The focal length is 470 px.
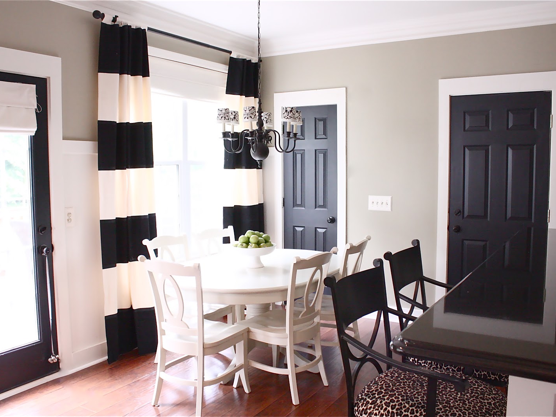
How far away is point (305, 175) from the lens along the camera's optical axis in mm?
4745

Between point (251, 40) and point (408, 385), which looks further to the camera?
point (251, 40)

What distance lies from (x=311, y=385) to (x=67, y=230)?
1.94 m

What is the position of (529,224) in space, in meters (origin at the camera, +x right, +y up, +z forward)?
(2.03, -0.13, 3.83)

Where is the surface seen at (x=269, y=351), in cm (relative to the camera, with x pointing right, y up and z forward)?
(-7, -111, 367)

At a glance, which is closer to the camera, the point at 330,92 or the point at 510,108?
the point at 510,108

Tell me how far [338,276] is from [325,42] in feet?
8.01

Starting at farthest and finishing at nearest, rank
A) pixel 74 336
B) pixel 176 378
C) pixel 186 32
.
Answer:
1. pixel 186 32
2. pixel 74 336
3. pixel 176 378

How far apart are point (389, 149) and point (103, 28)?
2567 millimetres

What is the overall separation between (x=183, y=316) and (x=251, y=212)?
6.35 feet

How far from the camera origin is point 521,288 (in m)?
1.63

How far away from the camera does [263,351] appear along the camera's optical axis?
365 centimetres

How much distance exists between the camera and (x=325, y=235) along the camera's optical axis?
4.68 metres

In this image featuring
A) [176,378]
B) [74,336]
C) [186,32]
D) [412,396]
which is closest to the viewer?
[412,396]

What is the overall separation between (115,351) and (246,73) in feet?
9.27

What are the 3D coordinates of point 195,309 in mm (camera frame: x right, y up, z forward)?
(-552, -679, 3155)

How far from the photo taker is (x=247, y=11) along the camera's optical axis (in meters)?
3.77

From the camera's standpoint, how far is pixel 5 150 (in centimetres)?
288

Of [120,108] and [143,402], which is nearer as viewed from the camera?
[143,402]

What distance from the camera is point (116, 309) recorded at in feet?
11.4

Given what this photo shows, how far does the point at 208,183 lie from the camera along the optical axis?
15.1 ft

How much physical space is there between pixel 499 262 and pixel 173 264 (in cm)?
159

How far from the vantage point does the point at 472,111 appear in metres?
3.99
